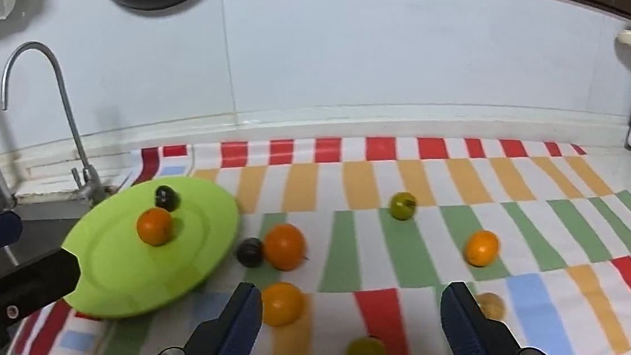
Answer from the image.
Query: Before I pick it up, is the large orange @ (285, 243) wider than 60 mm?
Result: No.
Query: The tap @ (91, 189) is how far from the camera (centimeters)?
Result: 39.0
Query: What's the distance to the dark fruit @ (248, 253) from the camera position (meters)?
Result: 0.297
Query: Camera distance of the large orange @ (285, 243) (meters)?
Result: 0.289
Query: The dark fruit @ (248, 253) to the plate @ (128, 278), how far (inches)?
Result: 5.1
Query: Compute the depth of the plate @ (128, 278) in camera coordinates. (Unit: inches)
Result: 11.0
